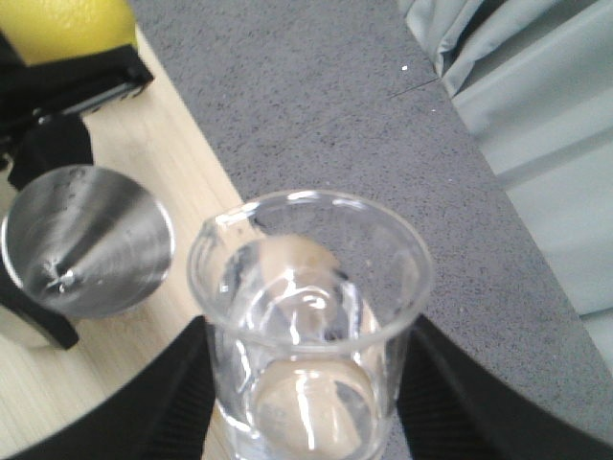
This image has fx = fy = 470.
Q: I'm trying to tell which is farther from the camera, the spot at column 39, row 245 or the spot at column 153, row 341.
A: the spot at column 153, row 341
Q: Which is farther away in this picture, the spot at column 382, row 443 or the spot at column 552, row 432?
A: the spot at column 382, row 443
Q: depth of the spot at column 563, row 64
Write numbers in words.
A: forty-five centimetres
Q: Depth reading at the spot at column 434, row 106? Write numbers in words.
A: fifty-two centimetres
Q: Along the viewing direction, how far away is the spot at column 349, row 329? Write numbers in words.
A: fourteen centimetres
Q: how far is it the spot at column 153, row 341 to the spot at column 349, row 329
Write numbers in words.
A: seventeen centimetres
